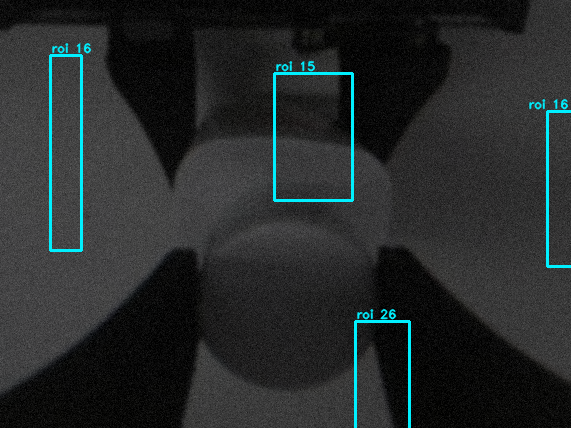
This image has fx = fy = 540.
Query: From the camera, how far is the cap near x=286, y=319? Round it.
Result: about 4 in
